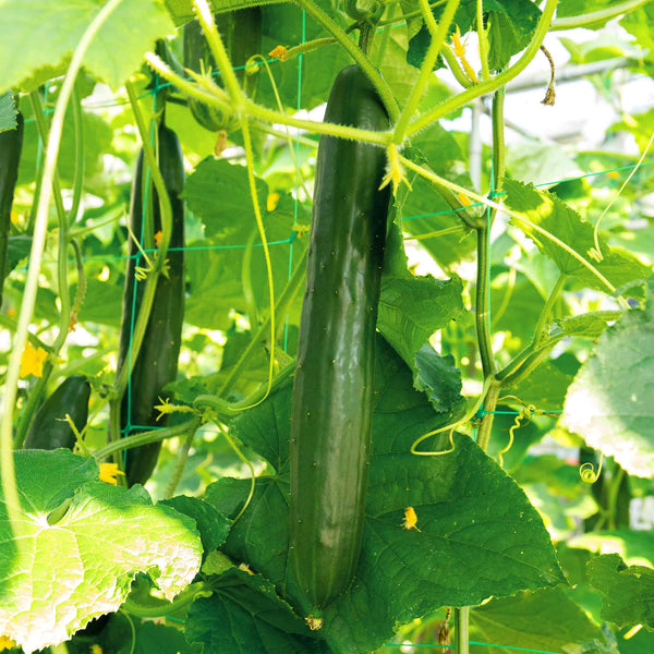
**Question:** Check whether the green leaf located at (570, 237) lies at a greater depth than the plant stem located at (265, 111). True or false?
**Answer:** True

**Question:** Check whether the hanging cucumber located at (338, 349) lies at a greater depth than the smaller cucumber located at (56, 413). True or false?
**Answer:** False

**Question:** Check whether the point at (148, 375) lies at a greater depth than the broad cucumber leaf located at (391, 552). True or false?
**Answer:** True

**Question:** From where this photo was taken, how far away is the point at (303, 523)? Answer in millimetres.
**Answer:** 589

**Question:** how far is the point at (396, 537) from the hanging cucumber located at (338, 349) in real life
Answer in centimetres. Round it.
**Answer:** 11

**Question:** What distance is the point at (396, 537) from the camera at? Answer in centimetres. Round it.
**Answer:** 63

